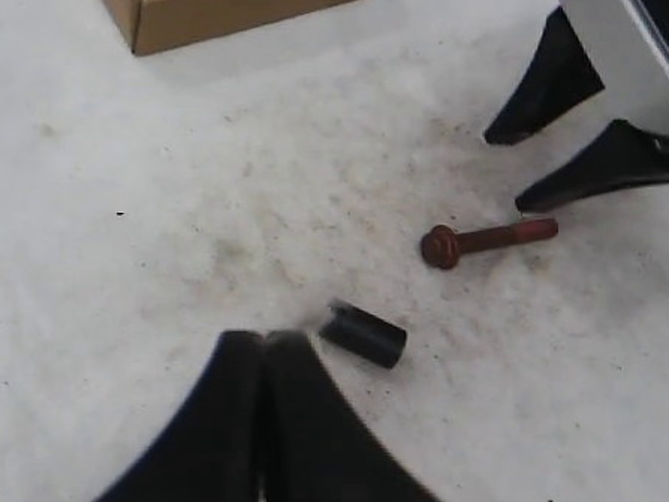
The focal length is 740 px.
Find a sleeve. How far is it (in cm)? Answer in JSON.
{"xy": [364, 336], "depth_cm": 30.3}
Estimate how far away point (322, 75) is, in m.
0.398
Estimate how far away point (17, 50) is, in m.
0.366
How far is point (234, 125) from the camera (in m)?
0.367
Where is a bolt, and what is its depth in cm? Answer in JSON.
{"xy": [485, 240], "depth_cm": 34.5}
